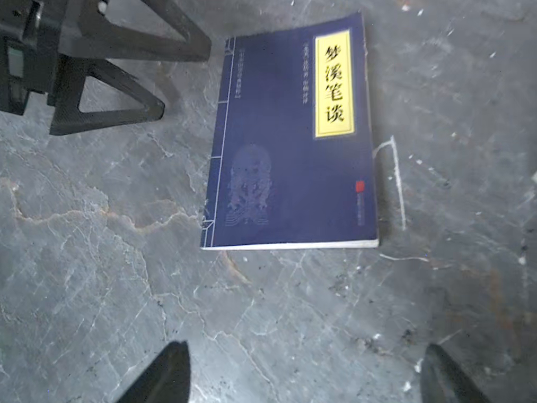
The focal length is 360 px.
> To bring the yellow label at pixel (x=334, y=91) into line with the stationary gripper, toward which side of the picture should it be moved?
left
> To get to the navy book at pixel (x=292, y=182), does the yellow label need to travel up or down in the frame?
down
